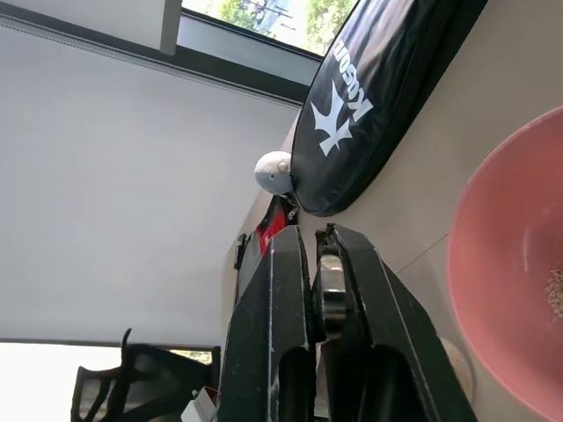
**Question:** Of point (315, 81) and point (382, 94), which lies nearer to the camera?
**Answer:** point (382, 94)

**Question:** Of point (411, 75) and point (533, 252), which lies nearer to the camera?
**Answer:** point (533, 252)

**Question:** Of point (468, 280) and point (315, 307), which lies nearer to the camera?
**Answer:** point (315, 307)

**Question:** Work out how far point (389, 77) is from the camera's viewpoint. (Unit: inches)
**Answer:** 12.1 inches

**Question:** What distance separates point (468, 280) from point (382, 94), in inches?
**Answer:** 7.7 inches

